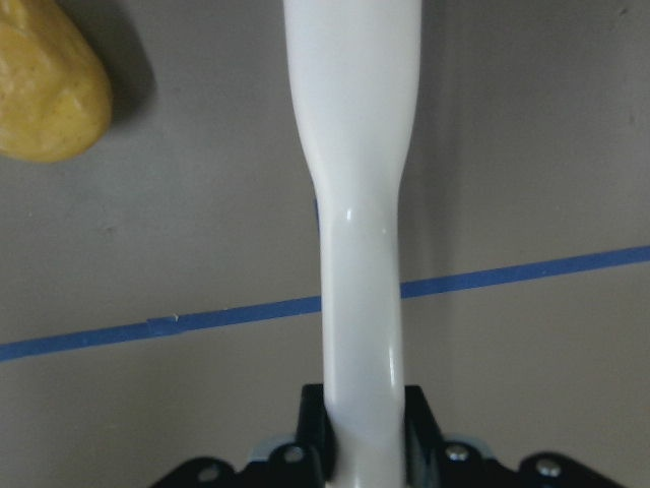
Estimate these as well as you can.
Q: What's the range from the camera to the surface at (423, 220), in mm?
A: 248
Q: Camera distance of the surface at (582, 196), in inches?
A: 9.9
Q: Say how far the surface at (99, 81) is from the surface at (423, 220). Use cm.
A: 16.2
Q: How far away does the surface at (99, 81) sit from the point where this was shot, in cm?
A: 18.5
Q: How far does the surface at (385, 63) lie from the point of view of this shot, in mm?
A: 131
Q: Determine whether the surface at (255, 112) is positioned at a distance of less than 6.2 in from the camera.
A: No.
